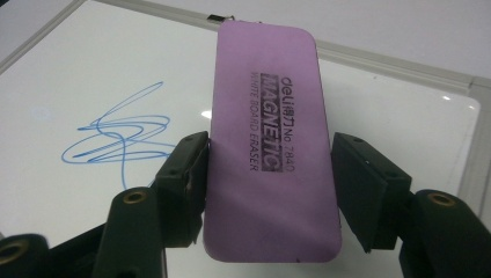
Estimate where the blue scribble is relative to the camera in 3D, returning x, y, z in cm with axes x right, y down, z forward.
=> [-10.0, -0.2, 20.4]
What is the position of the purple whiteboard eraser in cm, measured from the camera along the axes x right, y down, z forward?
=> [0.9, 2.5, 8.6]
